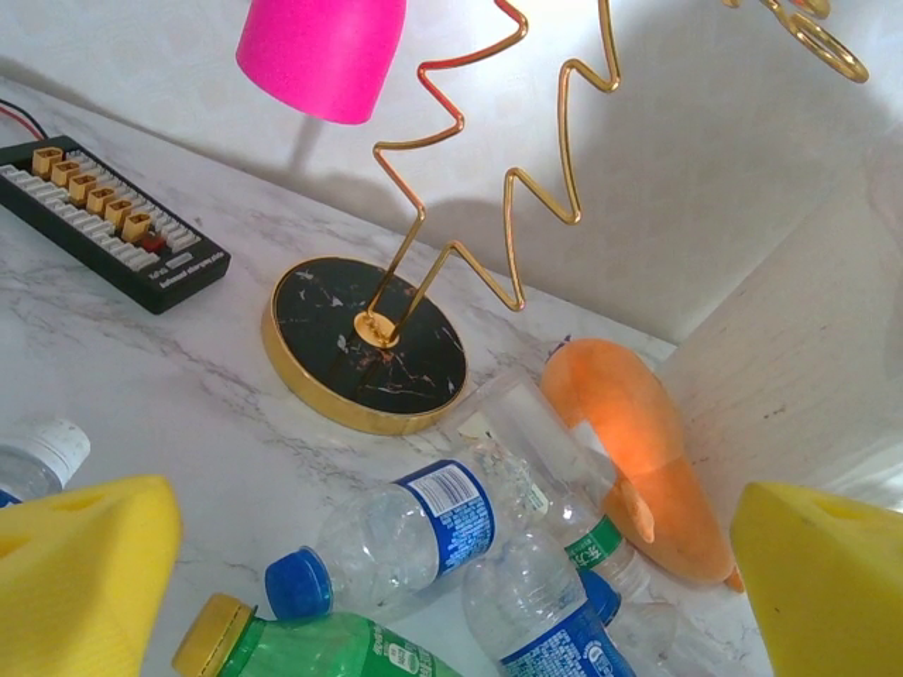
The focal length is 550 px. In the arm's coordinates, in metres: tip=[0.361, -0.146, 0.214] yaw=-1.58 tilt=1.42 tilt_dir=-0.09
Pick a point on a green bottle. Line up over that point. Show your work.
Green bottle: at (304, 650)
Going straight down, the gripper lands: below the picture
Offset right in the picture ~ 0.021 m
Offset up in the picture ~ 0.030 m
Picture right, in the arm's axes = (cos(yaw), sin(yaw)) = (cos(-1.58), sin(-1.58)) = (-0.009, -1.000)
Picture up, in the arm's axes = (-sin(yaw), cos(yaw)) = (1.000, -0.009)
Move = offset right * picture right + offset up * picture up = 0.021 * (-0.009, -1.000) + 0.030 * (1.000, -0.009) = (0.030, -0.021) m
New position = tip + move = (0.361, -0.146) + (0.030, -0.021) = (0.391, -0.167) m
Length of the move = sqrt(0.030**2 + (-0.021)**2) = 0.037 m
Lined up to begin with (within 0.02 m)? 0.037 >= 0.02, so no
